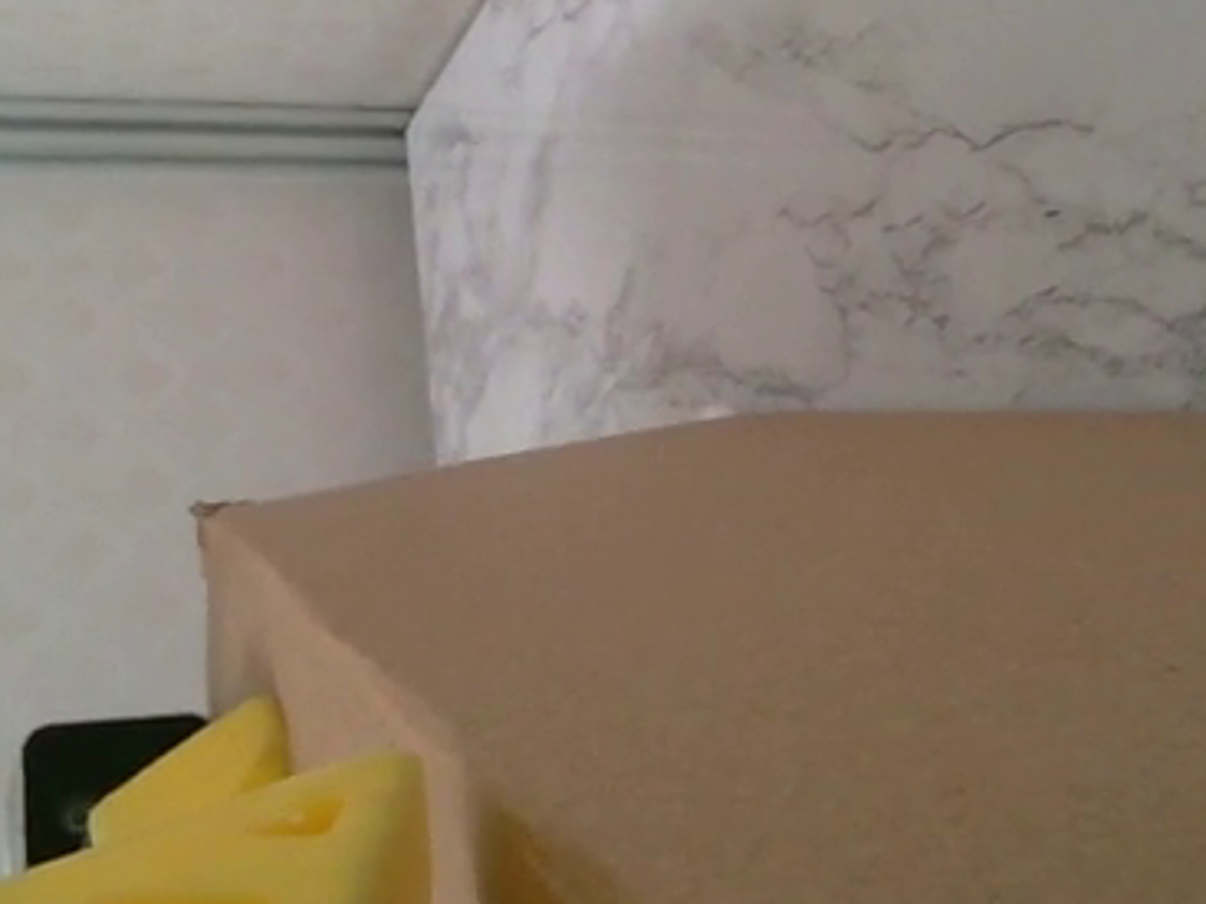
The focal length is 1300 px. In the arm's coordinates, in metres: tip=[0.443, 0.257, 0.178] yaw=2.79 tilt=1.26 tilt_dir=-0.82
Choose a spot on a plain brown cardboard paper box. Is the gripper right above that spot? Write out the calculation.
Plain brown cardboard paper box: at (1013, 754)
Where the gripper would land: (566, 819)
Offset right in the image ~ 0.016 m
Offset up in the image ~ 0.006 m
Image right, in the arm's axes = (cos(yaw), sin(yaw)) = (cos(2.79), sin(2.79)) = (-0.939, 0.344)
Image up, in the arm's axes = (-sin(yaw), cos(yaw)) = (-0.344, -0.939)
Move = offset right * image right + offset up * image up = 0.016 * (-0.939, 0.344) + 0.006 * (-0.344, -0.939) = (-0.017, 0.000) m
Goal = tip + move = (0.443, 0.257) + (-0.017, 0.000) = (0.426, 0.257) m
Distance to move = sqrt((-0.017)**2 + 0.000**2) = 0.017 m
Lined up (within 0.02 m)? 0.017 < 0.02, so yes
